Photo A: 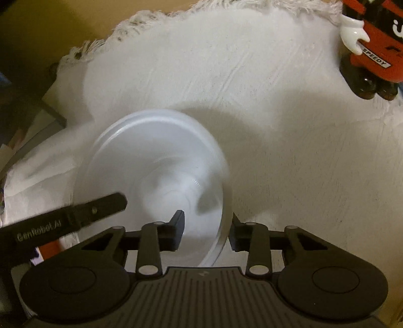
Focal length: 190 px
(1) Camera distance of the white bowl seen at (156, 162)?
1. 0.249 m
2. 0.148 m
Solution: 2
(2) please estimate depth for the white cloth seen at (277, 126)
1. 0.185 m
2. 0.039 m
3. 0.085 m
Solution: 1
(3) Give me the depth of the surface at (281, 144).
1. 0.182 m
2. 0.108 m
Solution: 1
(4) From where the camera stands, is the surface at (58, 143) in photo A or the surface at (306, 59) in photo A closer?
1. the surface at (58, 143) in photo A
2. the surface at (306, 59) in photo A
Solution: 2
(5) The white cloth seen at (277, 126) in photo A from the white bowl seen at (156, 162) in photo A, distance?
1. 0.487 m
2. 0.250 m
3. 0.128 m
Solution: 3
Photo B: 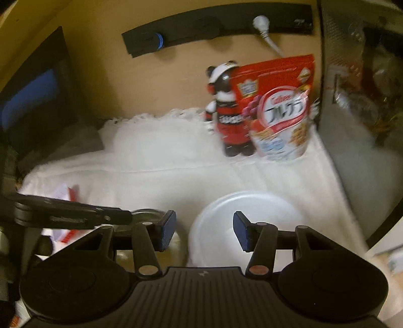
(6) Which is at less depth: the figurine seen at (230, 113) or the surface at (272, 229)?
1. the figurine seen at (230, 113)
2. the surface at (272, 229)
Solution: 2
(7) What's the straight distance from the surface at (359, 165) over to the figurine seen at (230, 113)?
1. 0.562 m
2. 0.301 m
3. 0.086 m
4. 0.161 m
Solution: 2
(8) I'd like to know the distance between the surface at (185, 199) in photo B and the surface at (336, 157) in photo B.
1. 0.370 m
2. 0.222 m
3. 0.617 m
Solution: 1
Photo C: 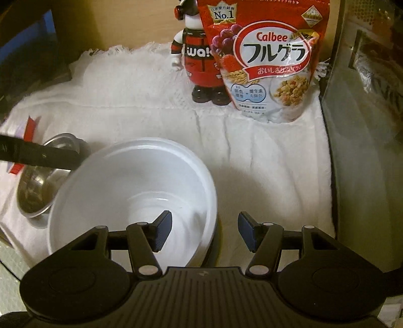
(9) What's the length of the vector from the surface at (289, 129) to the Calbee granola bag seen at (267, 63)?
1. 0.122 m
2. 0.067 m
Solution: 1
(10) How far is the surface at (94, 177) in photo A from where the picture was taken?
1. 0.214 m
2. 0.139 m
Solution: 2
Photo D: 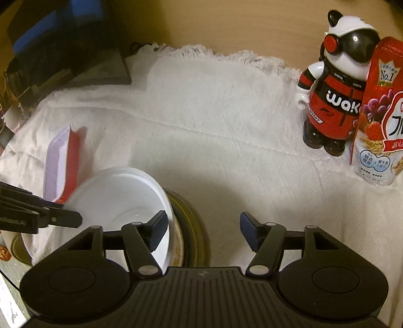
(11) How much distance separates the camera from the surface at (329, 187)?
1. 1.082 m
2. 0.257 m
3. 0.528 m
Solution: 2
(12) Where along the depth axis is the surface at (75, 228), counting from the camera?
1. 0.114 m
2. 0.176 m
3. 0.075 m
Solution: 2
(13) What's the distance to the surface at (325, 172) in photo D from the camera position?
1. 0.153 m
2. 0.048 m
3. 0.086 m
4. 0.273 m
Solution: 4
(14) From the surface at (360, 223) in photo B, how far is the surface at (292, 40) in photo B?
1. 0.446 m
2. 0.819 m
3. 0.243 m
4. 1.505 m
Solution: 1
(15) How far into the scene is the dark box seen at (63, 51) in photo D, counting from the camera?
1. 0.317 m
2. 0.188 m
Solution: 1
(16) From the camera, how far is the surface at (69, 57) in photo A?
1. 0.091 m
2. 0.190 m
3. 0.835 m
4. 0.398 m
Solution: 2
